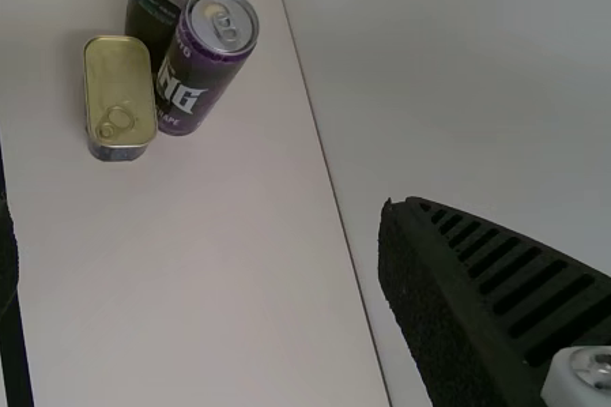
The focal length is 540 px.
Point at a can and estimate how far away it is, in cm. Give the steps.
Location: (218, 25)
Endpoints: (170, 47), (232, 78)
Span in pixels = sqrt((232 - 170)**2 + (78 - 47)**2) = 69 px
True span ~ 5.0 cm
Depth = focal length * true span / span in pixels = 540 * 5.0 / 69 = 39.1 cm
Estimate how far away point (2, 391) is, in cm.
39.4
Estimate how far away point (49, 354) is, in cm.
41.1
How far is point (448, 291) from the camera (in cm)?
8.2
